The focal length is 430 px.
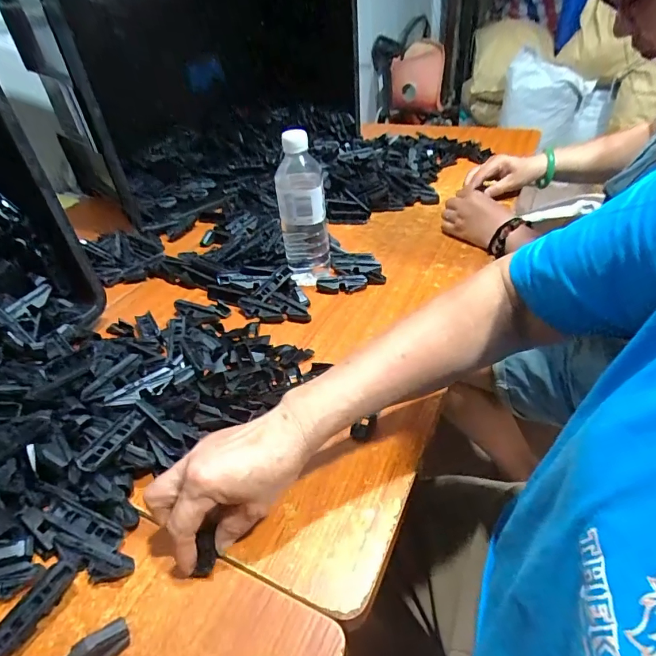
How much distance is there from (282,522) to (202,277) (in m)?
0.41

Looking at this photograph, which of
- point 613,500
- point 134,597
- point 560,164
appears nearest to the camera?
point 613,500

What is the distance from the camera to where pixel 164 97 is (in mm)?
946

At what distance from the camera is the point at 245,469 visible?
31.4 centimetres

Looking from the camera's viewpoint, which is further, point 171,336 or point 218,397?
point 171,336

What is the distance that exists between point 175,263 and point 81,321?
0.17 meters

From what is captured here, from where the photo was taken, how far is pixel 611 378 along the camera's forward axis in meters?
0.28

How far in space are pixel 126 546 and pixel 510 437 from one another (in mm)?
704

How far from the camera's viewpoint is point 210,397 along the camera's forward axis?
470 millimetres

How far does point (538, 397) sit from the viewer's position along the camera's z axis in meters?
0.69

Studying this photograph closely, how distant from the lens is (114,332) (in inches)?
23.70

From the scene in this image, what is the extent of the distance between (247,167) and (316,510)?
831 mm

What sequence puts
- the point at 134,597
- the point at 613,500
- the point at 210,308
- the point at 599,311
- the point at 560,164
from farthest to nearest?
the point at 560,164
the point at 210,308
the point at 134,597
the point at 599,311
the point at 613,500

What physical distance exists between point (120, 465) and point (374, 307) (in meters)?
0.37

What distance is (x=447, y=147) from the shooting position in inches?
42.04

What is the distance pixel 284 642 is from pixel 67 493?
229 millimetres

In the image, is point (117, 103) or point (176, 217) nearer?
point (176, 217)

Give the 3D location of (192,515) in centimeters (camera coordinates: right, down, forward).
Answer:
(-9.9, 13.7, 31.4)

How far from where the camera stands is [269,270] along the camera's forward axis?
0.65 metres

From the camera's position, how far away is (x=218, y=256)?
724 millimetres

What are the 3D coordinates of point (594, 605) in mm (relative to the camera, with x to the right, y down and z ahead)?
(130, 135, 211)

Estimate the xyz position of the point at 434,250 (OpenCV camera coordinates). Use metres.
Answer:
(0.176, -0.129, 0.713)

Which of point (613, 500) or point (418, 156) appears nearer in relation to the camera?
point (613, 500)
